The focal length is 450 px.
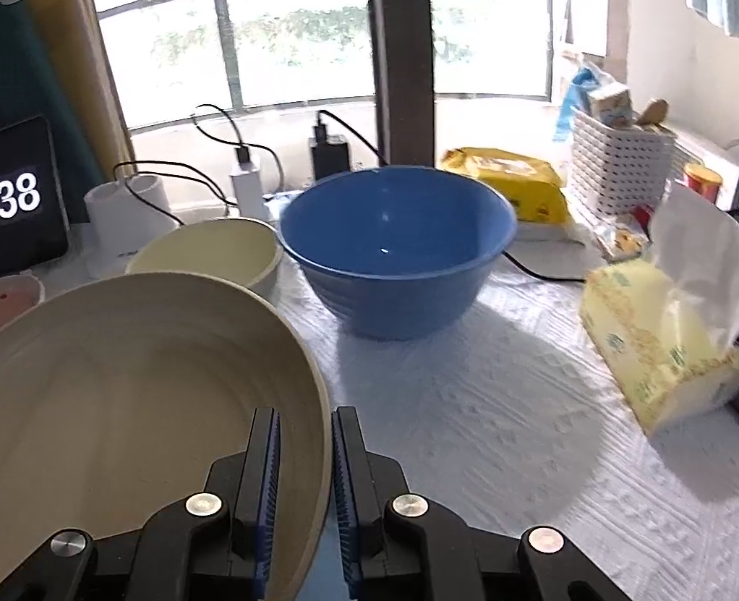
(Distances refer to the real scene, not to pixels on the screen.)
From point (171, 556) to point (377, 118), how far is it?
61.4 centimetres

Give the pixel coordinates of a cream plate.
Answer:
(106, 408)

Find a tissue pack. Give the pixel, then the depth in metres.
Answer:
(663, 351), 0.236 metres

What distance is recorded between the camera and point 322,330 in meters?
0.335

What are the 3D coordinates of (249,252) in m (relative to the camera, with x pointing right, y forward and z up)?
(-0.096, 0.347, 0.039)

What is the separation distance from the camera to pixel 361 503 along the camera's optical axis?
7.7 cm

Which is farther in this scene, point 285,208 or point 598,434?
point 285,208

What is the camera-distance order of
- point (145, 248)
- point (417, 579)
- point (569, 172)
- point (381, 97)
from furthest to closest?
1. point (381, 97)
2. point (569, 172)
3. point (145, 248)
4. point (417, 579)

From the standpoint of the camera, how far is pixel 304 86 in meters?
1.832

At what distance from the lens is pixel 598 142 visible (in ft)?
1.310

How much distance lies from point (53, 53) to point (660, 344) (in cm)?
59.6

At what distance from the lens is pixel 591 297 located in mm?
301

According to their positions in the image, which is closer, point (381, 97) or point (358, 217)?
point (358, 217)

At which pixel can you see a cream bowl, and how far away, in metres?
(207, 257), 0.351 metres

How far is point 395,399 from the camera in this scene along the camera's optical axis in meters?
0.281

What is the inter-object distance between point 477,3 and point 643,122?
1.754 m

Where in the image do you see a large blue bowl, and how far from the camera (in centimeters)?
(395, 257), 38.1 centimeters

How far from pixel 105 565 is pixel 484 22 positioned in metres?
2.239

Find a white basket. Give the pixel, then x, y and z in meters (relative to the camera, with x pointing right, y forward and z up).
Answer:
(623, 155), at (0.264, 0.384, 0.144)

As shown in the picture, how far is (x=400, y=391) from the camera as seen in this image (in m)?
0.285

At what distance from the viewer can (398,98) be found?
0.527 m

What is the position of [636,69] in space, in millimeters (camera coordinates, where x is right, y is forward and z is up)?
(1398, 1728, 1134)
